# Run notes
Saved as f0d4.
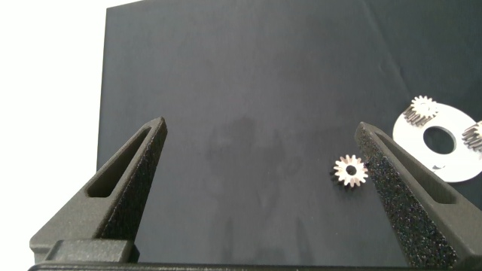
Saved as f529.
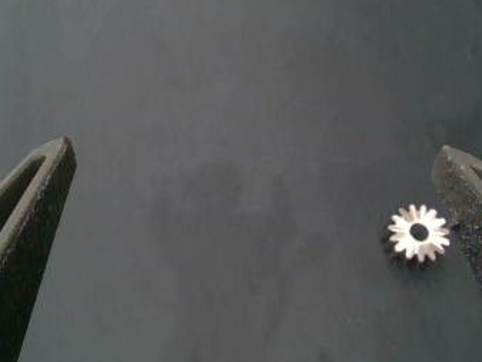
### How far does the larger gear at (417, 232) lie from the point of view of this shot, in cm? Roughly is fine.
42

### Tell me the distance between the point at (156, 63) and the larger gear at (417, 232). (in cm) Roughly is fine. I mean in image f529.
33

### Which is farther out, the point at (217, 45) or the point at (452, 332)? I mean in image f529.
point at (217, 45)

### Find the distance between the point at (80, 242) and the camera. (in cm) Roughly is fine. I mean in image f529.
44

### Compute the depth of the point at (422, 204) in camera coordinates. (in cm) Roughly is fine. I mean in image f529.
45

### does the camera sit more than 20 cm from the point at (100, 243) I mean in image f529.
Yes

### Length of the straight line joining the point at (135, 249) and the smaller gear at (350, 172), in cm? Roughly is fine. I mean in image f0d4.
39

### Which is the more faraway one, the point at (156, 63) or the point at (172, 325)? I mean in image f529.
point at (156, 63)

